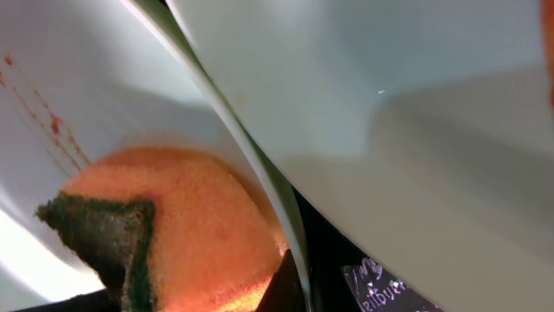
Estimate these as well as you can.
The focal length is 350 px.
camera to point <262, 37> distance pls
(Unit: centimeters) 7.2
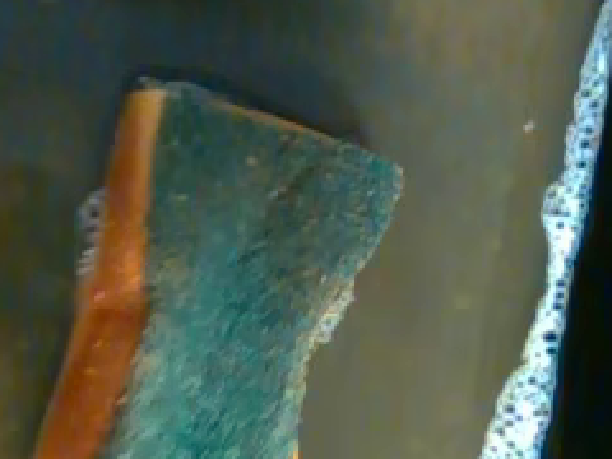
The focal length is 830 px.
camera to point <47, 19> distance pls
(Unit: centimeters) 16.9
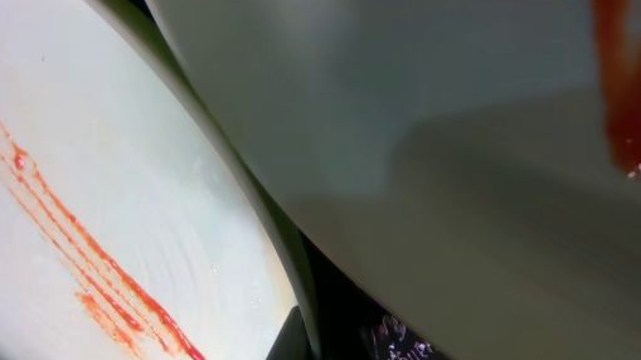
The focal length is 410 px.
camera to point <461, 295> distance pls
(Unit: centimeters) 8.0
